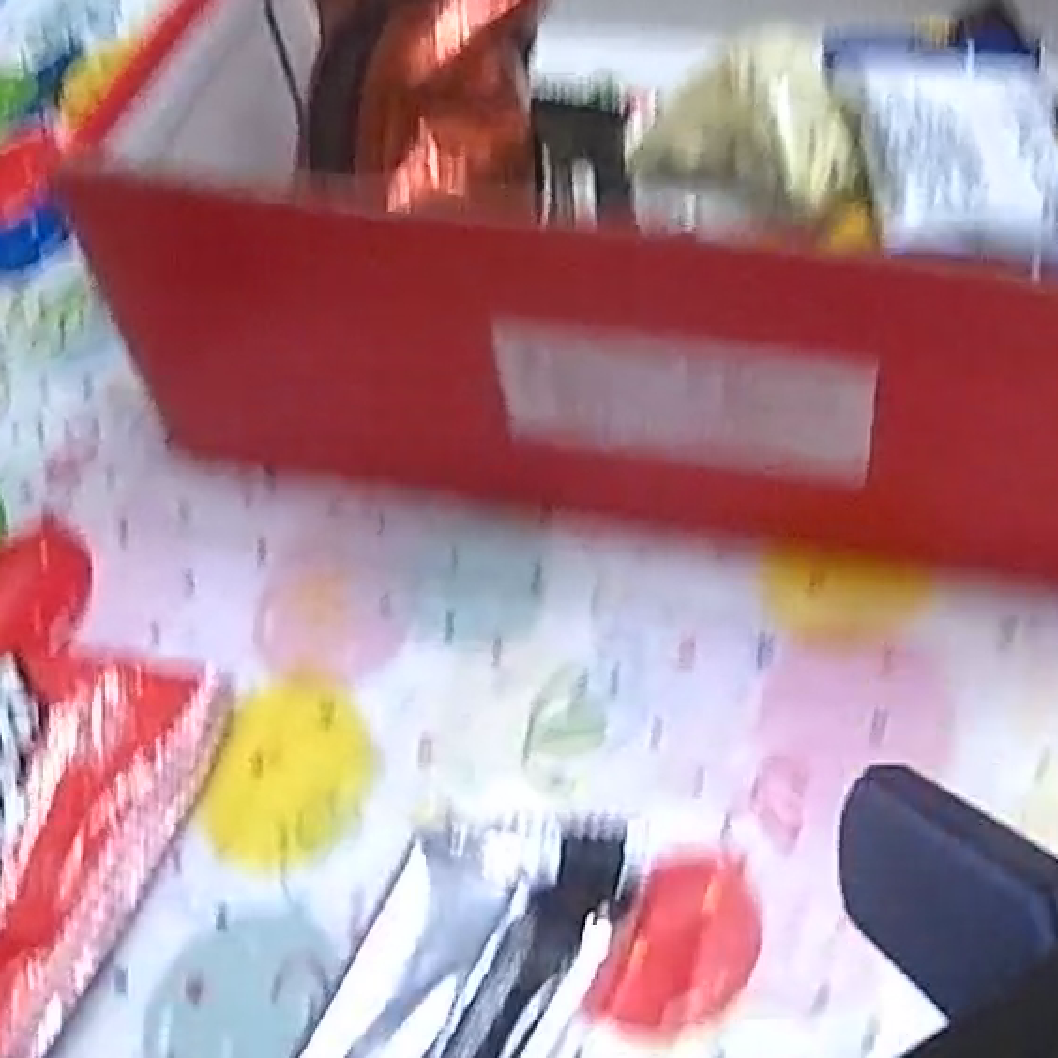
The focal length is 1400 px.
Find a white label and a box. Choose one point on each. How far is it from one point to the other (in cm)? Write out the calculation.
White label: pixel (732, 406), depth ≈ 28.5 cm
Box: pixel (878, 406), depth ≈ 26.9 cm
Gap across the image ≈ 2.7 cm
Depth gap = 28.5 − 26.9 = 1.6 cm
Total distance = √(gap across the image² + depth gap²) = √(2.7² + 1.6²) = 3.1 cm
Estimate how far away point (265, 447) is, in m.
0.36
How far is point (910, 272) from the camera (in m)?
0.24
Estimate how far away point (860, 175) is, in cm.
35.6
